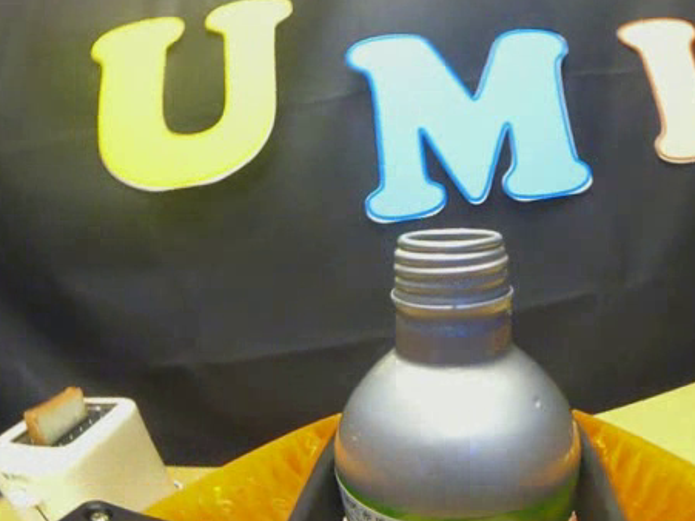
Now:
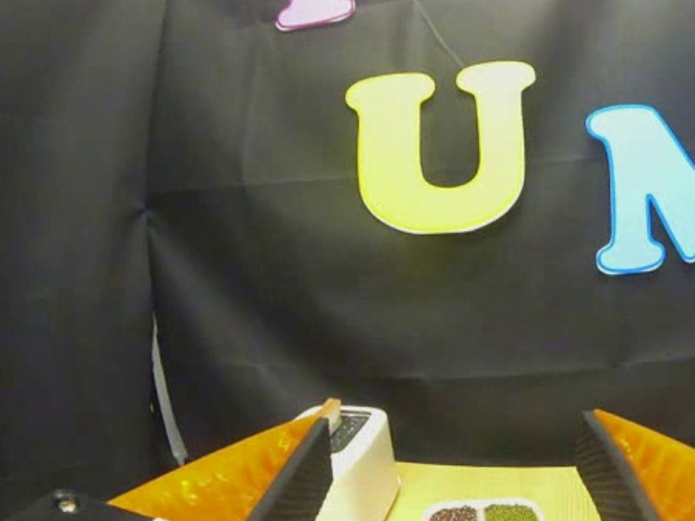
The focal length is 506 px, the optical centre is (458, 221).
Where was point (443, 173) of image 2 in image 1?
[186, 119]
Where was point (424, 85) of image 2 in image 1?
[173, 29]
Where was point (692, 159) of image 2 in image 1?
[469, 89]
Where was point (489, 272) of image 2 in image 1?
[247, 232]
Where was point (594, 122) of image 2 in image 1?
[355, 54]
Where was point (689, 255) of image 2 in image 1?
[475, 195]
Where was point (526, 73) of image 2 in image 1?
[281, 7]
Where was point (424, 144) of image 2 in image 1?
[168, 89]
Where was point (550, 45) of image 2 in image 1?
out of view
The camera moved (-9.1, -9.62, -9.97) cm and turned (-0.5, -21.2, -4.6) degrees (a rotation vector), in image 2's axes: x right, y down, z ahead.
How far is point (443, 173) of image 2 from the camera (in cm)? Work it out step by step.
Match in image 1: (186, 119)
Lens distortion: too large to triangulate
Depth by eye ≈ 80.2 cm
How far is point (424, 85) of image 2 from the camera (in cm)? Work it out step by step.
Match in image 1: (173, 29)
Lens distortion: too large to triangulate
Depth by eye ≈ 82.4 cm
